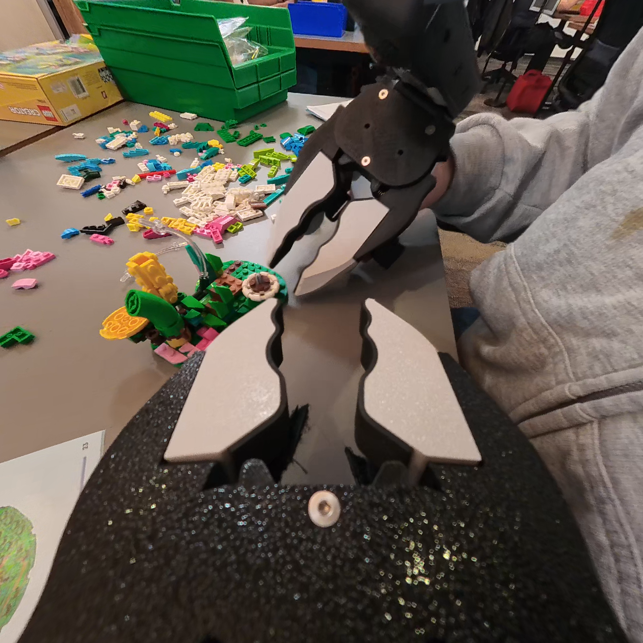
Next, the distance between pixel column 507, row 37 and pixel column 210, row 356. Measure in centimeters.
476.7 centimeters
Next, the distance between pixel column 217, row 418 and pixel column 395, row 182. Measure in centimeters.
17.6 centimeters
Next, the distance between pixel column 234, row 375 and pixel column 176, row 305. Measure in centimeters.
13.5 centimeters
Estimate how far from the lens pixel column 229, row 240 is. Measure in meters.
0.275 meters
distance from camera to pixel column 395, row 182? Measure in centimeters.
17.8 centimeters
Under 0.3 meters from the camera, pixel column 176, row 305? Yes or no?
Yes
